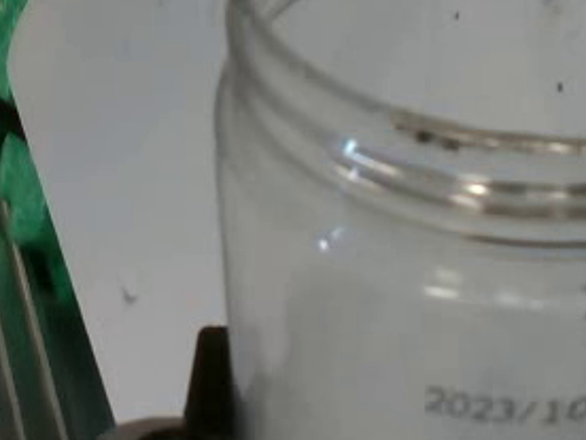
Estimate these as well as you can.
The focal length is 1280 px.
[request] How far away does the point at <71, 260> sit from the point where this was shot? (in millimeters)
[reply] Approximately 677 mm.
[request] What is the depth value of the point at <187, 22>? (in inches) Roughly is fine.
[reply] Maybe 25 in.
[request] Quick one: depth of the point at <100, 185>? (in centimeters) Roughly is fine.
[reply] Somewhere near 66 cm.
